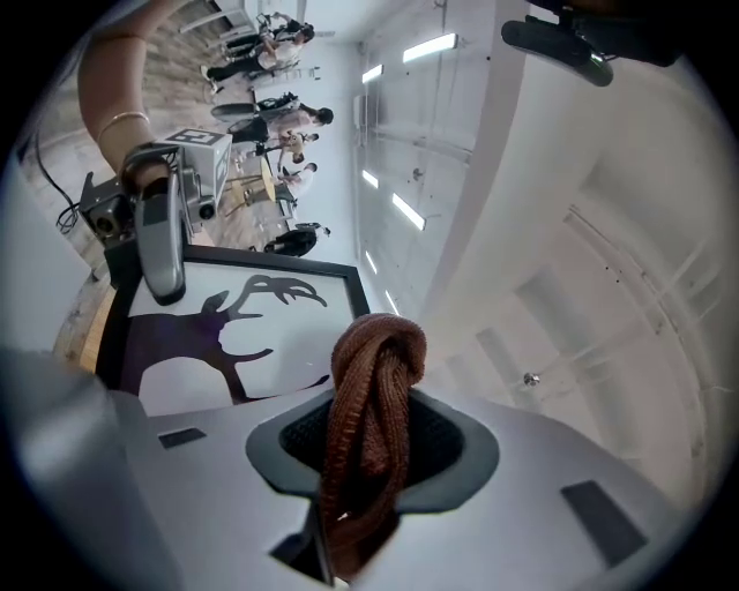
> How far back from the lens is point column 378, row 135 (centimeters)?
406.0 cm
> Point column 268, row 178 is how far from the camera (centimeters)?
186.8 cm
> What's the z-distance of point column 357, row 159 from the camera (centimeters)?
502.9 cm
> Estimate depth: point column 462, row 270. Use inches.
52.6 in
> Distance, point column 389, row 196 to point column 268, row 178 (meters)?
3.980 m
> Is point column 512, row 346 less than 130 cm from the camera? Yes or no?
No
